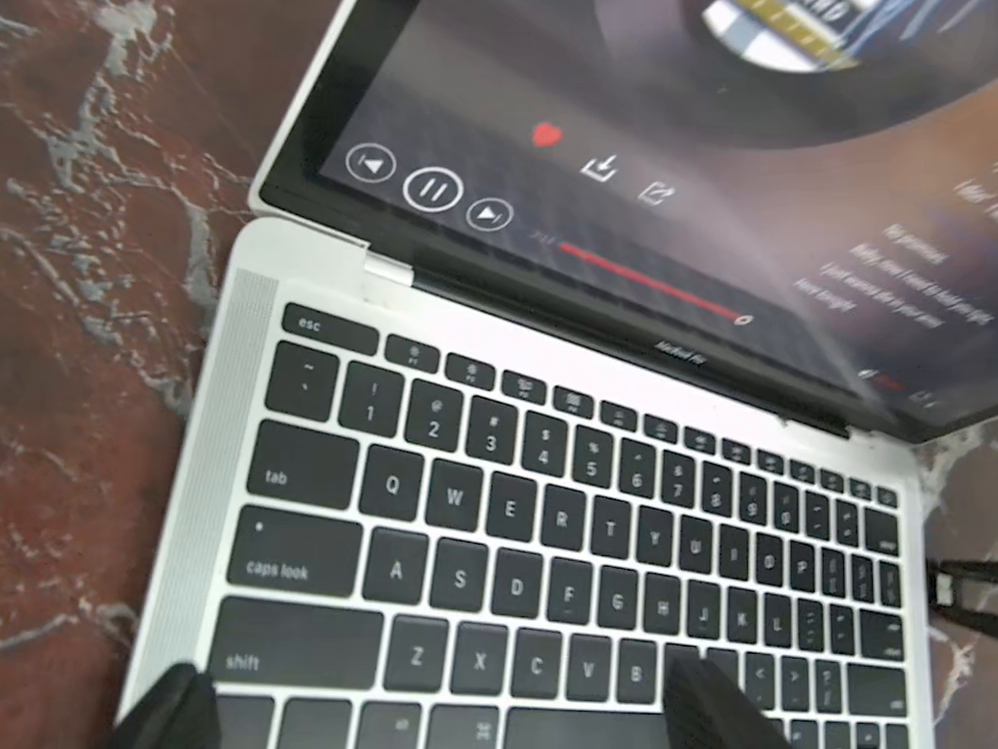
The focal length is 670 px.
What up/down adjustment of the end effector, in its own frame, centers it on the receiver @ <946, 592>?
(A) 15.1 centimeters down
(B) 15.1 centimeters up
(A) 15.1 centimeters down

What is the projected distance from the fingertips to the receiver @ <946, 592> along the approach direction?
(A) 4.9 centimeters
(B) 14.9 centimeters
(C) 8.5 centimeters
(B) 14.9 centimeters

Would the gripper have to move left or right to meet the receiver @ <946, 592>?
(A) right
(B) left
(A) right

